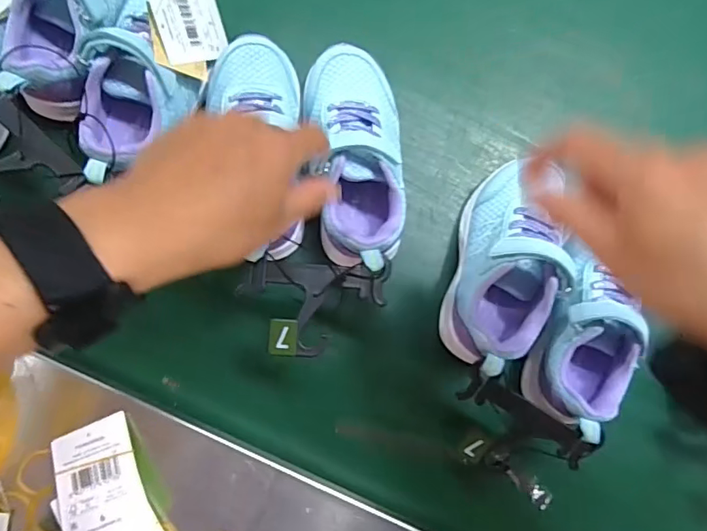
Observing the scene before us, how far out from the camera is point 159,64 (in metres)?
0.33

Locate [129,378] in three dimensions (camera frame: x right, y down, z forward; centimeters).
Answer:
(-16.2, 8.2, 37.1)

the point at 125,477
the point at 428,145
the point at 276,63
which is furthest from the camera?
the point at 428,145

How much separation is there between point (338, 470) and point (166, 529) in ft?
0.40

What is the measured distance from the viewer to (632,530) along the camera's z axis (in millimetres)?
413

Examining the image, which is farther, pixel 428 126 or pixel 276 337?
pixel 428 126

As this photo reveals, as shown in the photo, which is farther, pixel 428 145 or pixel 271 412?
pixel 428 145

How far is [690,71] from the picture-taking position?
874 mm

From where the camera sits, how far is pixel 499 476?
39.3 cm

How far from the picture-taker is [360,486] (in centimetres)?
38.2

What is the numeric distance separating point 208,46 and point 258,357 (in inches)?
9.15

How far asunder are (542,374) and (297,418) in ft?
0.61

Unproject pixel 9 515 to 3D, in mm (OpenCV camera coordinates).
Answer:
(-227, 165, 337)

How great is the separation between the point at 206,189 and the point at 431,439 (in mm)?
271

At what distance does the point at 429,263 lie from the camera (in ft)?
1.34

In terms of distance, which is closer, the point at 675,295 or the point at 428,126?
the point at 675,295

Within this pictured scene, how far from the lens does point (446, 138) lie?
427 millimetres

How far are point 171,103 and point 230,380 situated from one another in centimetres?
20.3

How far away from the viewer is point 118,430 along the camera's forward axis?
0.35m

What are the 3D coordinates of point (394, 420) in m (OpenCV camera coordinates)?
(0.032, 0.120, 0.396)

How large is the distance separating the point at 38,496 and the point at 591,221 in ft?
1.26

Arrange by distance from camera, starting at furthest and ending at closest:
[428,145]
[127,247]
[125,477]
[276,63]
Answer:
[428,145]
[276,63]
[125,477]
[127,247]

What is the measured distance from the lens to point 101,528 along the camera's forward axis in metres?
0.32
